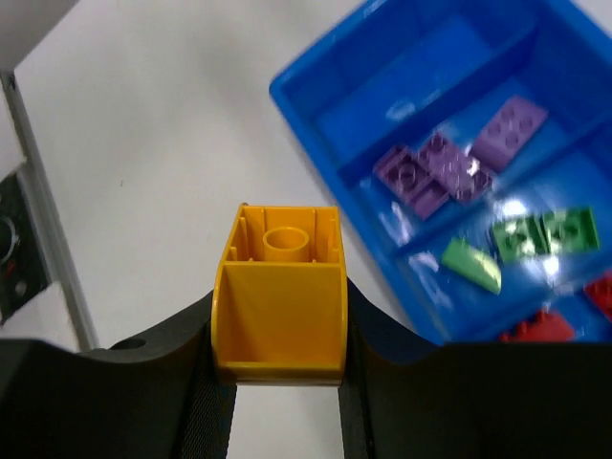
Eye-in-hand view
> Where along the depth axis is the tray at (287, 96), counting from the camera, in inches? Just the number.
12.6
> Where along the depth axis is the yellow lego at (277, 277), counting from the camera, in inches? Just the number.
3.9
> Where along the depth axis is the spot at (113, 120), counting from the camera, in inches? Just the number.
19.9
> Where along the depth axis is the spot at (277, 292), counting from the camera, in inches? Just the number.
3.9
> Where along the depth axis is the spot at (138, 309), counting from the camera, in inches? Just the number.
17.6
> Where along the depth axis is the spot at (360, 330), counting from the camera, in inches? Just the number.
3.4
